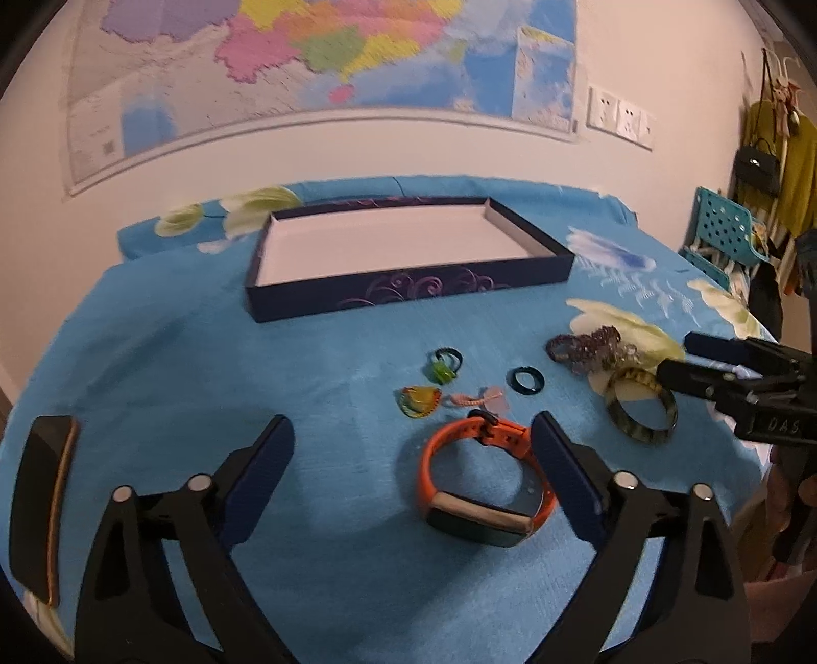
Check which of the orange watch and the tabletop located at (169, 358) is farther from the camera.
The tabletop
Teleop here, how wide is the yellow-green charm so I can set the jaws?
0.9 in
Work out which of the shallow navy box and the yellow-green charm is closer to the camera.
The yellow-green charm
